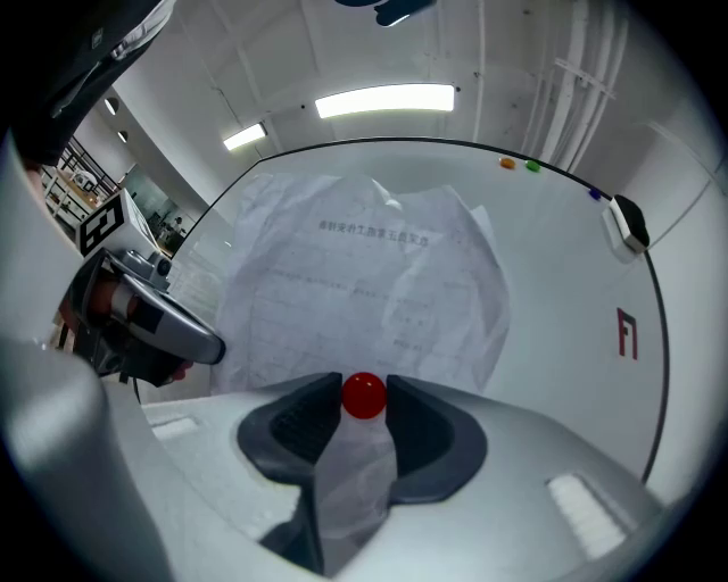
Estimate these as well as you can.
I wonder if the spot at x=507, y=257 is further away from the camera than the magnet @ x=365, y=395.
yes
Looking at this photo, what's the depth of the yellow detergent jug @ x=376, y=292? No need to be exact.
yellow detergent jug not visible
